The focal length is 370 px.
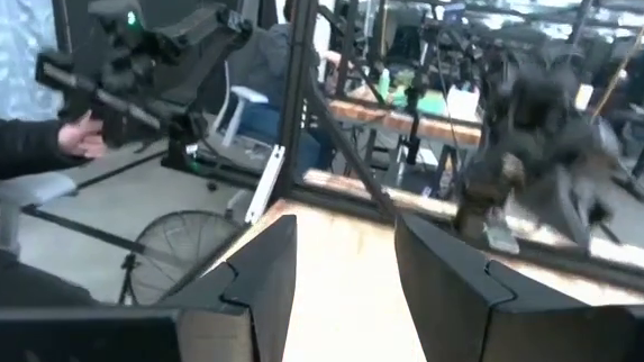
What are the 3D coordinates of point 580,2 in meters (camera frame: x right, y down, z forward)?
(2.890, -1.991, 4.018)

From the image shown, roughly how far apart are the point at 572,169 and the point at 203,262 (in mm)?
475

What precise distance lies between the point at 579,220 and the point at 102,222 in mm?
2246

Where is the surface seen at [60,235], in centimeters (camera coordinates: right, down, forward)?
(-134.8, 28.0, 187.0)

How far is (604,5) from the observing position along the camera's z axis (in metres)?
3.964

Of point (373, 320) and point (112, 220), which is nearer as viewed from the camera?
point (373, 320)

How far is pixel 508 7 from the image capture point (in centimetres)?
424.0

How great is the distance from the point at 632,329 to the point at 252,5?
4.245 meters

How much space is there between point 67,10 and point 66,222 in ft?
4.535

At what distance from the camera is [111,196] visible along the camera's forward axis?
2.323 meters

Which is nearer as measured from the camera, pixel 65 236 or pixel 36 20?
pixel 65 236

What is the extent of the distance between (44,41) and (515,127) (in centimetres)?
270.4

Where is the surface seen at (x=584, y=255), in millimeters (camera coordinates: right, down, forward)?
(478, 136, 665)

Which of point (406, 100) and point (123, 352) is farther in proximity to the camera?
point (406, 100)

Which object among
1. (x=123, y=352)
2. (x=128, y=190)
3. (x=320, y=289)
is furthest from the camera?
(x=128, y=190)

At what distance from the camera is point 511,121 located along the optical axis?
1.466 ft

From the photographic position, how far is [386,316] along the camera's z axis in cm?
47.4

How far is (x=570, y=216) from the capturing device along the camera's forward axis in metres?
0.372

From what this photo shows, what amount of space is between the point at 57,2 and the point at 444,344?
296.0 cm

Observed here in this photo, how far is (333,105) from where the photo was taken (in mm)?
1745

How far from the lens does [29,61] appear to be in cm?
208.7

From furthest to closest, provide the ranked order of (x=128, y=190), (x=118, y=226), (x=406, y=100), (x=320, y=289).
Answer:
(x=128, y=190), (x=118, y=226), (x=406, y=100), (x=320, y=289)

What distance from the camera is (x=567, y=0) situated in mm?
4049
